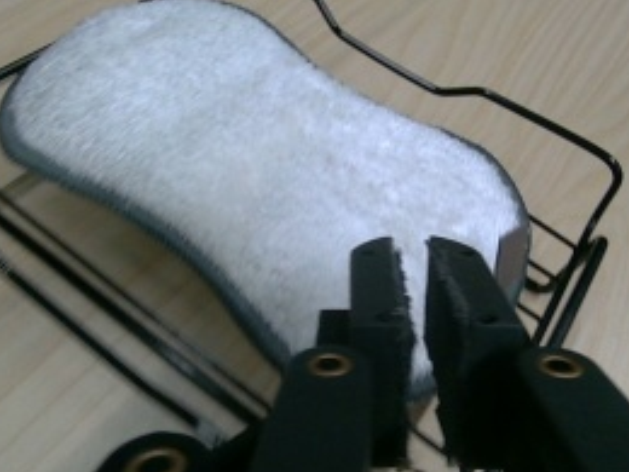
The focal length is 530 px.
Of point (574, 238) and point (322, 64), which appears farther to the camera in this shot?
point (322, 64)

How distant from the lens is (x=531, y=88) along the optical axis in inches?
10.74

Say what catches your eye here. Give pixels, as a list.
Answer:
- white peanut-shaped sponge (252, 165)
- black wire basket (579, 199)

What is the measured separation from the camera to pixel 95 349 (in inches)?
6.80

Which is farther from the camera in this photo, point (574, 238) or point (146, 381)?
point (574, 238)

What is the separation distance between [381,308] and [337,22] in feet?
0.780

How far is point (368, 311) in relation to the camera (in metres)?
0.080

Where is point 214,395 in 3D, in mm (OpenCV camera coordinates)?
(-31, 50, 168)

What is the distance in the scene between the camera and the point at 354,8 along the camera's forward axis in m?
0.292

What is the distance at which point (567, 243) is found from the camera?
21.6 centimetres

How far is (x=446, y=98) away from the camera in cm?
26.0

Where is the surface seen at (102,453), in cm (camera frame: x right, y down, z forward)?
(-6.1, 6.3, 15.6)

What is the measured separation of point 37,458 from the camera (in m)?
0.154

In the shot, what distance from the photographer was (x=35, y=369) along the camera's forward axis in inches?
6.61

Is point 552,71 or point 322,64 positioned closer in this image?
point 322,64

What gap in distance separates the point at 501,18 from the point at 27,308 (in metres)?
0.285

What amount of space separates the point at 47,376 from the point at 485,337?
143 millimetres

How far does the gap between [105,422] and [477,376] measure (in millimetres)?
126
